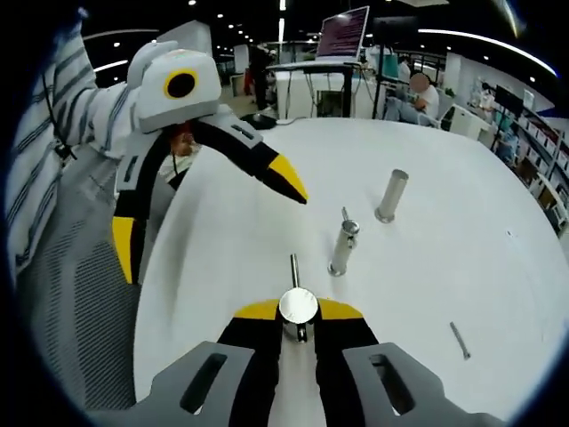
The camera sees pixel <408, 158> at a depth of 322 mm.
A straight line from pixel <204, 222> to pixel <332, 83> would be 1957 mm long.
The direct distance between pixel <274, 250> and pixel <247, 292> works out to 52 mm.
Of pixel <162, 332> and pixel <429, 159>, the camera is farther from pixel <429, 159>.
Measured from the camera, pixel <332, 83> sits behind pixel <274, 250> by 1335 mm.
